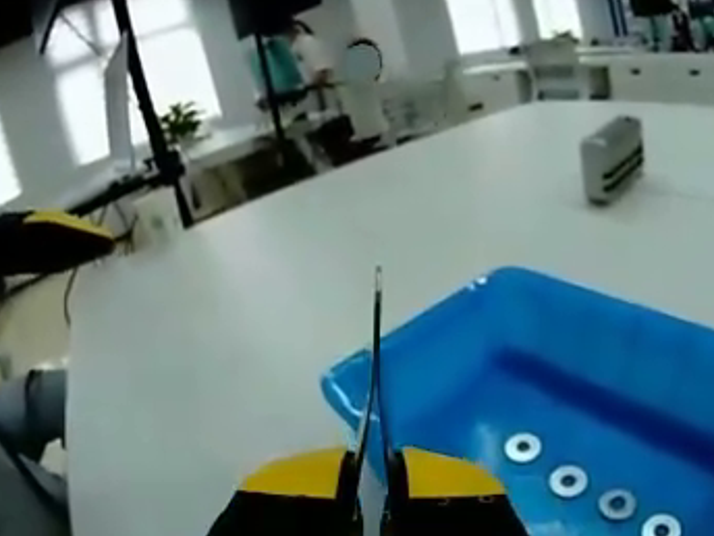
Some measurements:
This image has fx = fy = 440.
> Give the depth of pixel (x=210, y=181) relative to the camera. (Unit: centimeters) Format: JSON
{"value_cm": 341.3}
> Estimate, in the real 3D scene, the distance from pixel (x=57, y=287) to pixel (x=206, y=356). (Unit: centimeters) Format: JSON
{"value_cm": 392.9}
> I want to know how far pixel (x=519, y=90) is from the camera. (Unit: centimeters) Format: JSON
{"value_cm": 281.4}
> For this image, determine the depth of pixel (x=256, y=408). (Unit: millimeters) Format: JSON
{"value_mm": 252}
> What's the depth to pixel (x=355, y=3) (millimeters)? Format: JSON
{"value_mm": 3861}
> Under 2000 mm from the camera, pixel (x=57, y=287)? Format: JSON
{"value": false}
